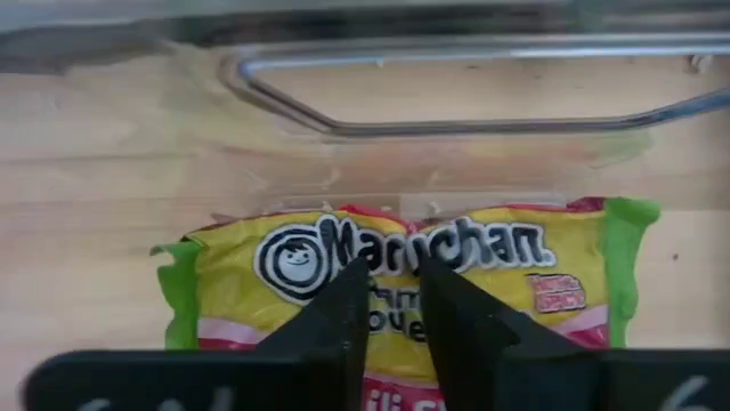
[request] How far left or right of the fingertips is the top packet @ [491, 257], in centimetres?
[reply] Right: 2.6 centimetres
